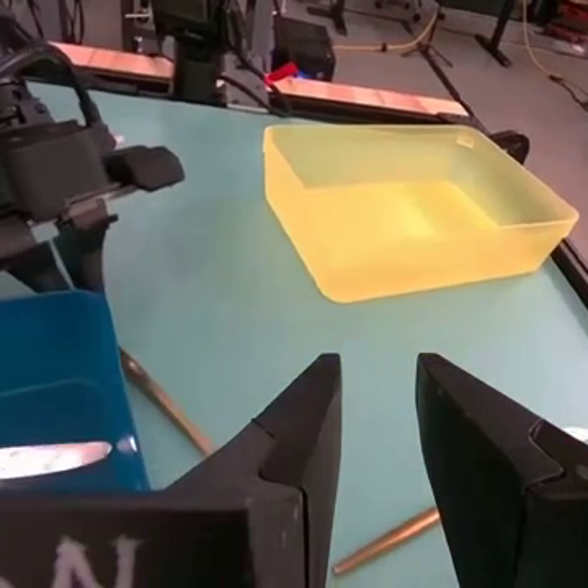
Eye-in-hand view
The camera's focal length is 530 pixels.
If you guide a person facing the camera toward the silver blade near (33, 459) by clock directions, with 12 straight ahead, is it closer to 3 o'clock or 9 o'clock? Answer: 3 o'clock.
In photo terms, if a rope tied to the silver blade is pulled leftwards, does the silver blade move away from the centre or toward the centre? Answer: Away from the centre.
